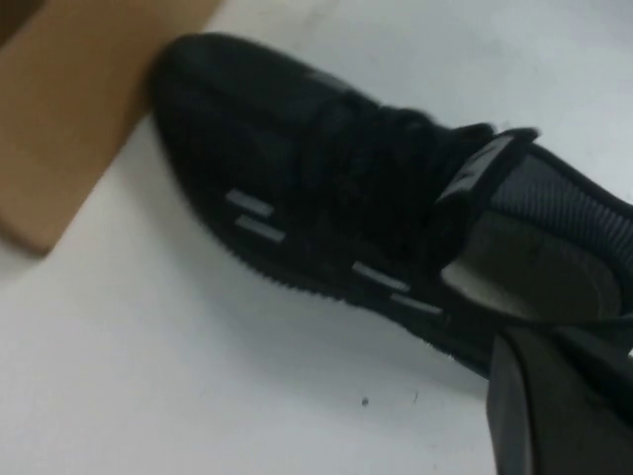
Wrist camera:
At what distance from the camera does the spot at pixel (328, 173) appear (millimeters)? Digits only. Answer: 252
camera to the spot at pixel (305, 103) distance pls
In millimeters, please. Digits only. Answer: 260
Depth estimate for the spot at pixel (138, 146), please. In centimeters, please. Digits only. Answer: 30
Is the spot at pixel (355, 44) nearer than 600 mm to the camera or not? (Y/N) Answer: Y.
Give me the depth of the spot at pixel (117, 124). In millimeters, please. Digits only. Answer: 284
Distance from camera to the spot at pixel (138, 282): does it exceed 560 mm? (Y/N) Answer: N.
